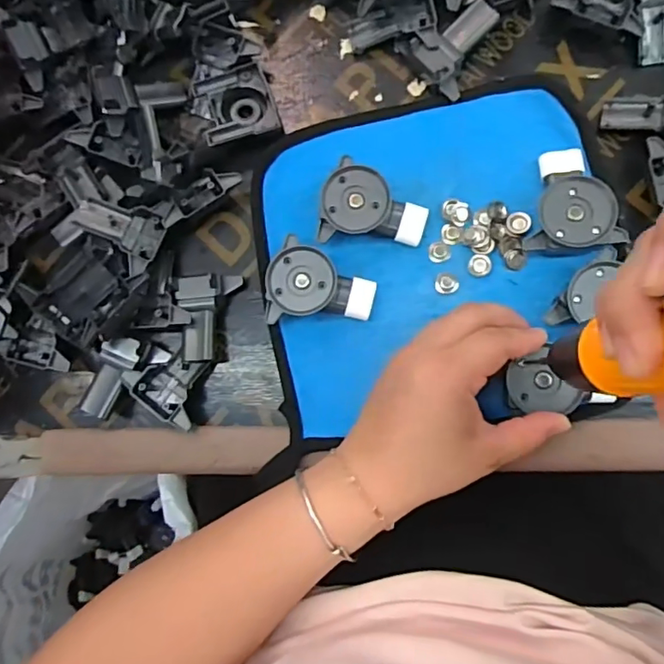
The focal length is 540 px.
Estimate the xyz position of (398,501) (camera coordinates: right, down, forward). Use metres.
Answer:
(0.034, 0.087, 0.278)

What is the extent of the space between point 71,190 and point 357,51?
217 mm

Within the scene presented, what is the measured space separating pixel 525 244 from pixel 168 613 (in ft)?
0.951

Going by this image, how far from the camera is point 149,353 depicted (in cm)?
35.7

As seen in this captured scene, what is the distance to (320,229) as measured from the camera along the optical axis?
0.343m

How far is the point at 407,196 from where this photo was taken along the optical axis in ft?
1.141

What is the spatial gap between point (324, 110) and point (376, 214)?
0.093 metres

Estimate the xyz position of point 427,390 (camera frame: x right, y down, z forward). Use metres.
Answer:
(0.048, 0.029, 0.269)

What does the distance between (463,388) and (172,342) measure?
0.689ft

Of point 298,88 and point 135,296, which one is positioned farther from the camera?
point 298,88

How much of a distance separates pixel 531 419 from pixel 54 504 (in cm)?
55.1

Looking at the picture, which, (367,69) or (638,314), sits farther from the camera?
(367,69)

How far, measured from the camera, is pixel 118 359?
1.159 feet

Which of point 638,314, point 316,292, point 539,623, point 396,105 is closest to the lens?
point 638,314

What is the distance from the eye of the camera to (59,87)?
380 millimetres

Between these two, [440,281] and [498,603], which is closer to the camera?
[498,603]

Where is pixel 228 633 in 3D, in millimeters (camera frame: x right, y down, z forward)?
(-53, 154, 276)

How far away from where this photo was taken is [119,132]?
36.0cm

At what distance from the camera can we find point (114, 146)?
1.196 ft

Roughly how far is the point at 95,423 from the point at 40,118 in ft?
0.724

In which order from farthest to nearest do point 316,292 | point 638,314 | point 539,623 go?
point 316,292
point 539,623
point 638,314

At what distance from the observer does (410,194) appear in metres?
0.348

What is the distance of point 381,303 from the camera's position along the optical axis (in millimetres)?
345
